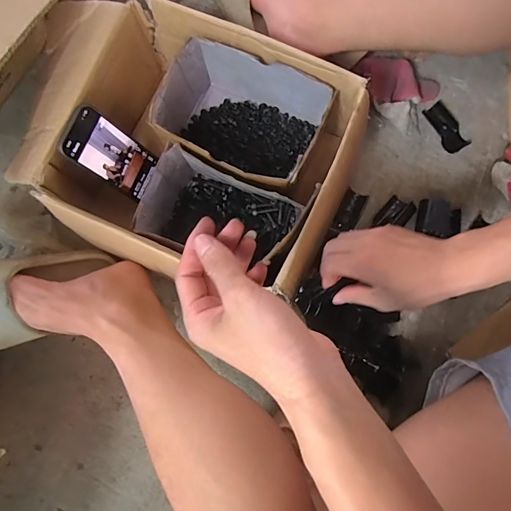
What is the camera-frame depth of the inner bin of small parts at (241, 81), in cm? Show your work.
Edge pixels: (161, 82), (308, 154)
True size across the line of sight ≈ 22.8 cm
Apparent size = √((308 − 161)² + (154 − 82)²) = 164 px
Focal length ≈ 380 px
Depth = focal length × true size ÷ apparent size = 380 × 22.8 ÷ 164 = 52.8 cm
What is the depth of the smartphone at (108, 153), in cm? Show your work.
Edge pixels: (68, 126), (150, 176)
True size across the line of sight ≈ 12.7 cm
Apparent size = √((150 − 68)² + (176 − 126)²) = 96 px
Depth = focal length × true size ÷ apparent size = 380 × 12.7 ÷ 96 = 50.3 cm
